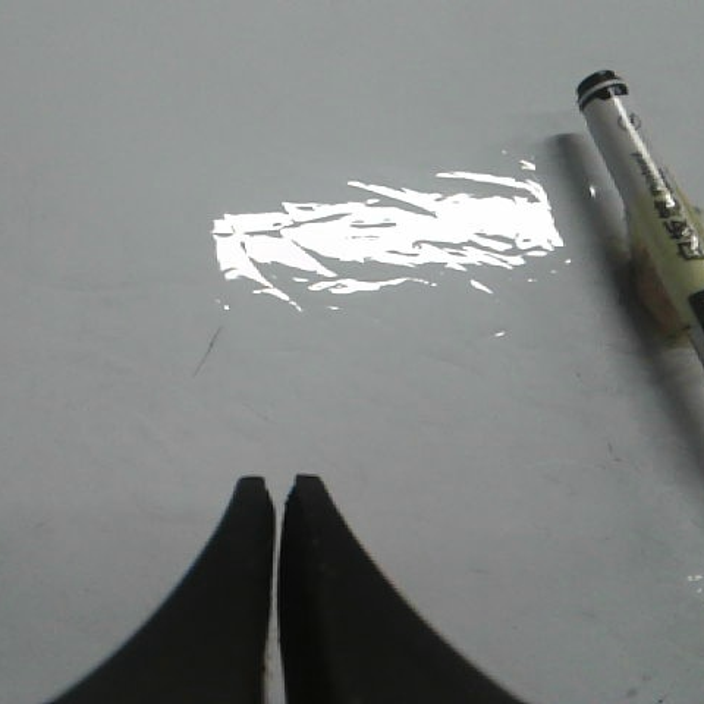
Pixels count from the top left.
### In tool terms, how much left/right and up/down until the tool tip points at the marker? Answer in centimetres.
right by 11.6 cm and up by 2.3 cm

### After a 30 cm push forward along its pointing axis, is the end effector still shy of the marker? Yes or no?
no

